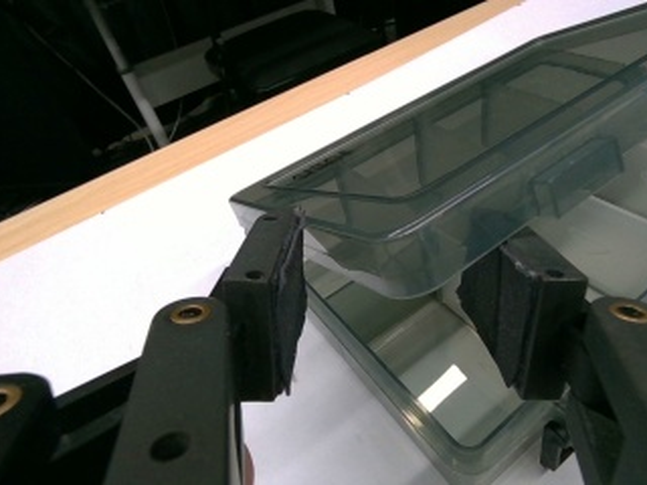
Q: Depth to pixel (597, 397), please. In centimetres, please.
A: About 6.2 centimetres.
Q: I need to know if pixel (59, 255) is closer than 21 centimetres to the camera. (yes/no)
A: No.
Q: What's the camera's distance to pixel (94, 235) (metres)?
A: About 0.281 metres.
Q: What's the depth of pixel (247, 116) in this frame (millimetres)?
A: About 409 millimetres.
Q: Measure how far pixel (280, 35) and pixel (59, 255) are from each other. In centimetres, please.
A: About 109.3 centimetres.
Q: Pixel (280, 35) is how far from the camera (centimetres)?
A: About 120.3 centimetres.
